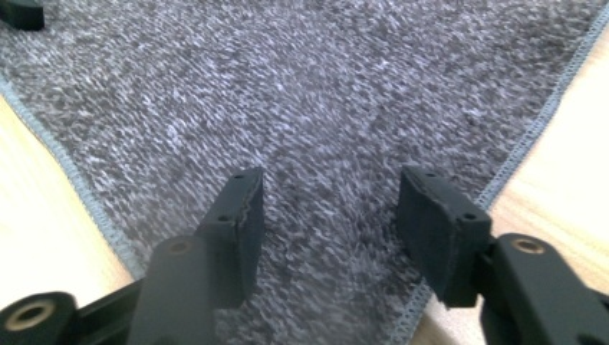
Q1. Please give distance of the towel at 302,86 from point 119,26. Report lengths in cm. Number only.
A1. 11.3

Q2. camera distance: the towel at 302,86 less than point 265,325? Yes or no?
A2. No.

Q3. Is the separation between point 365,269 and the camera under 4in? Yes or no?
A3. Yes.

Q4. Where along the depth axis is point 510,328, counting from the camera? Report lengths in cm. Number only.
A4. 6.0

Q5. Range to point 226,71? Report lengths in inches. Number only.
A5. 5.8

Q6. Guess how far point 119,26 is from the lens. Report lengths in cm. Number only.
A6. 17.0

